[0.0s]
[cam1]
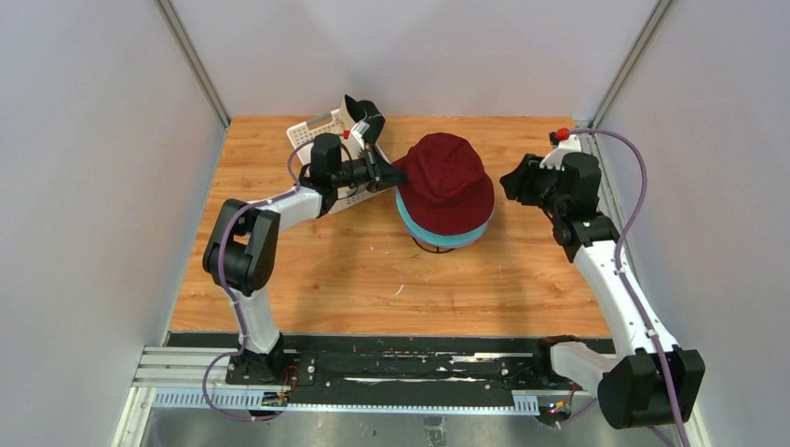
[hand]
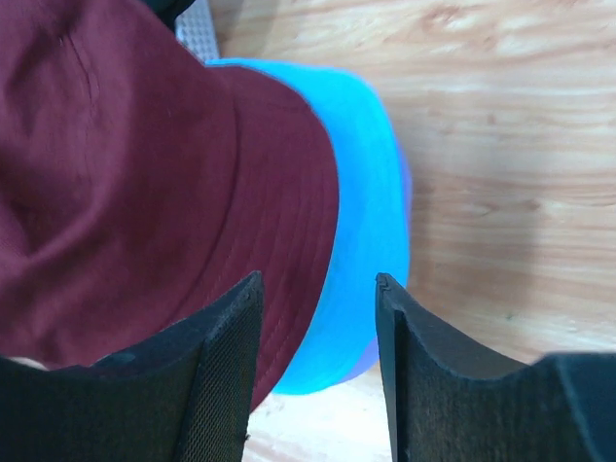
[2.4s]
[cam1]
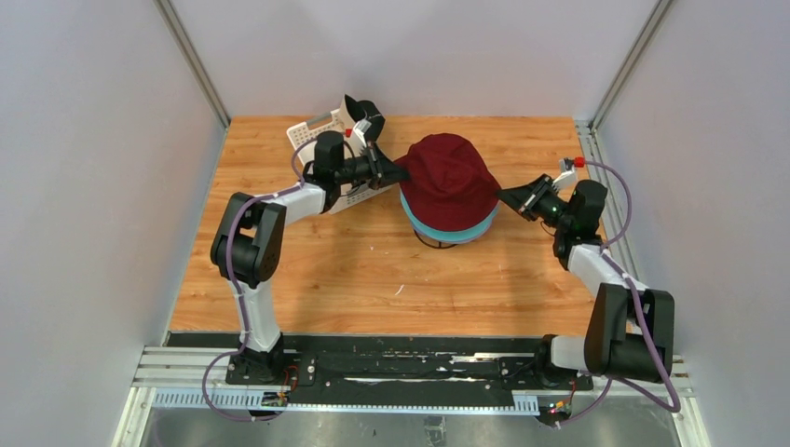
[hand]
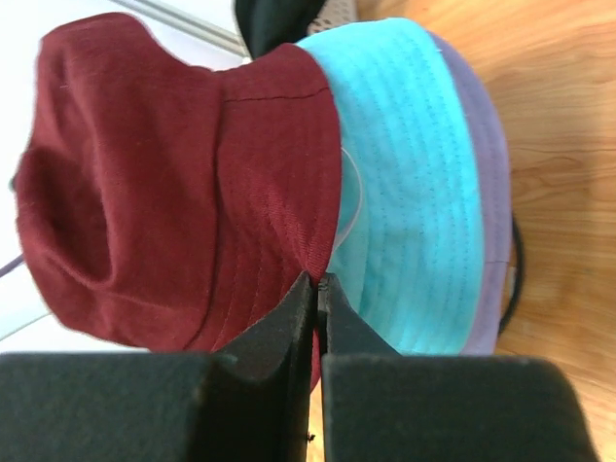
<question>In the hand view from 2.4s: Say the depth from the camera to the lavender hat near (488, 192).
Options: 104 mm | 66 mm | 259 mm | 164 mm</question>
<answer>164 mm</answer>
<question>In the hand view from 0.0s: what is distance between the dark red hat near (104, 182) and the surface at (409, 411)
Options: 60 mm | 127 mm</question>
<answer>127 mm</answer>
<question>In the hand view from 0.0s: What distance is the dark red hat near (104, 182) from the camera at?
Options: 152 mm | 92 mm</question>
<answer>152 mm</answer>
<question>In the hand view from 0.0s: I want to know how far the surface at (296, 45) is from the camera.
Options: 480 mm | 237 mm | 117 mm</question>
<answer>480 mm</answer>
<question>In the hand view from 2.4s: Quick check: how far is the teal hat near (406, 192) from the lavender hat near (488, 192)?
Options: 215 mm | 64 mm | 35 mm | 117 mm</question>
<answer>35 mm</answer>
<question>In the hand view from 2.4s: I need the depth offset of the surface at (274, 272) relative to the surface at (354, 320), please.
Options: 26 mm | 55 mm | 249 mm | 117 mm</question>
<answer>55 mm</answer>
